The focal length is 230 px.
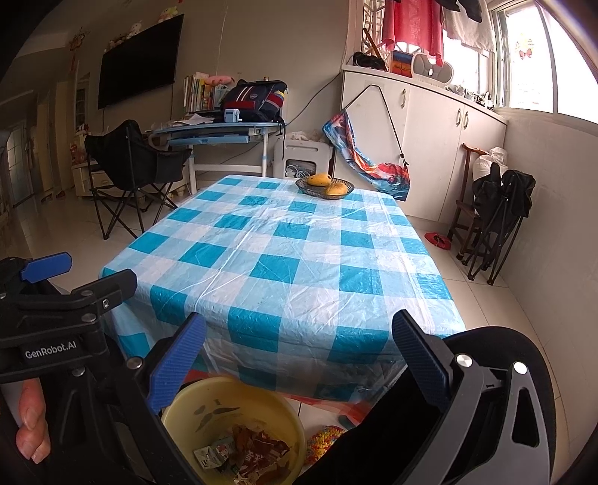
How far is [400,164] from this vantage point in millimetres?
1253

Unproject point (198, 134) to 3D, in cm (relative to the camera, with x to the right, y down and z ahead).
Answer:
(-62.0, -71.1, 118.8)

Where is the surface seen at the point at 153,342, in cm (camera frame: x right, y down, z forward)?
(-23.3, 14.8, 29.2)

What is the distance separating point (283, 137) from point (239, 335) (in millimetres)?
1341

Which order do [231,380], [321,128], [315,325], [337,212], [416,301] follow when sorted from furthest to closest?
[321,128], [337,212], [231,380], [416,301], [315,325]

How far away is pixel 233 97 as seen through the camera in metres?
1.045

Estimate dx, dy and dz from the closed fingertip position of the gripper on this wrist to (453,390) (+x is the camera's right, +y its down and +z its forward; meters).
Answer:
(0.052, 0.012, -0.074)

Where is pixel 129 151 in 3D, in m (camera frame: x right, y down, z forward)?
(-0.777, -0.454, 0.766)

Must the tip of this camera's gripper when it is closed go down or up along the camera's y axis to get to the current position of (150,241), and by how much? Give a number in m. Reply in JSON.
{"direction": "up", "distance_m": 0.051}

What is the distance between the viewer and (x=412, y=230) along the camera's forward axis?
1.405 feet

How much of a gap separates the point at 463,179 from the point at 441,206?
25.6cm

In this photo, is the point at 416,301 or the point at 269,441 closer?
the point at 416,301

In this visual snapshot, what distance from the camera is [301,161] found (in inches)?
54.61

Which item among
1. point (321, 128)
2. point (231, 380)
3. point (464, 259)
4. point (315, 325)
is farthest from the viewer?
point (321, 128)

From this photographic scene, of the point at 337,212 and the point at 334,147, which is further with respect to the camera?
the point at 334,147

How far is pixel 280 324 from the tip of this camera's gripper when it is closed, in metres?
0.100

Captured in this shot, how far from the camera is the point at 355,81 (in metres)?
1.051

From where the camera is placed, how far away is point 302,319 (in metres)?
0.223

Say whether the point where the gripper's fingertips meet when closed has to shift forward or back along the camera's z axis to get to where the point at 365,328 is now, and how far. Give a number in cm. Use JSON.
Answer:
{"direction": "forward", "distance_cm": 8.7}

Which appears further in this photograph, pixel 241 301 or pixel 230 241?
pixel 230 241

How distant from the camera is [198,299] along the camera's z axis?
9.15 inches

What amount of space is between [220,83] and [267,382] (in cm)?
179.9

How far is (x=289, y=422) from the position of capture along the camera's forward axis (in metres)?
0.288

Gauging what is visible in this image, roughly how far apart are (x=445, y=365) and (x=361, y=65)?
1777 mm

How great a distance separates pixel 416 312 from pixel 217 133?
1.358m

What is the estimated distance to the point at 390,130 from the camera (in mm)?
1170

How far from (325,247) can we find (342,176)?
45.27 inches
